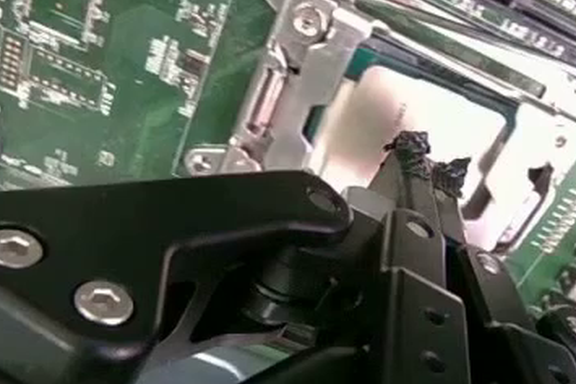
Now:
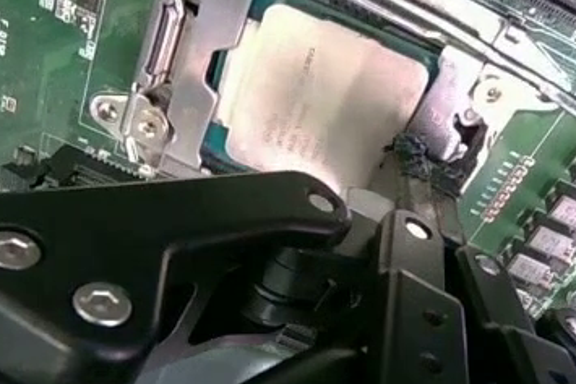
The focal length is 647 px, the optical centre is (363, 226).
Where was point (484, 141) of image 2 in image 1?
[550, 181]
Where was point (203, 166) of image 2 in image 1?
hidden
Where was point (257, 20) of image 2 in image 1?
[353, 79]
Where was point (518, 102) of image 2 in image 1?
out of view
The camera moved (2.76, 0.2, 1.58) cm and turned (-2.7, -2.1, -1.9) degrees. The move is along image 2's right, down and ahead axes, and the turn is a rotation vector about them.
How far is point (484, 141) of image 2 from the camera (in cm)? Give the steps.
In image 1: (550, 181)
Lens distortion: small
Without the rotation = (550, 181) rotated by (2.7, 2.1, 1.9) degrees = (579, 156)
Parallax in x = 579 - 484 = 95 px
Pixels from centre = 579 - 363 = 216 px
Depth = (focal length * move right - pixels from centre * move ahead) / parallax = (647 * 2.76 - 216 * 1.58) / 95 = (1785.72 - 341.28) / 95 = 1444.44 / 95 = 15.2 cm
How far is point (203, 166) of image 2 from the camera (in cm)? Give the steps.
In image 1: hidden, so can't triangulate
Estimated depth ≈ 16.5 cm
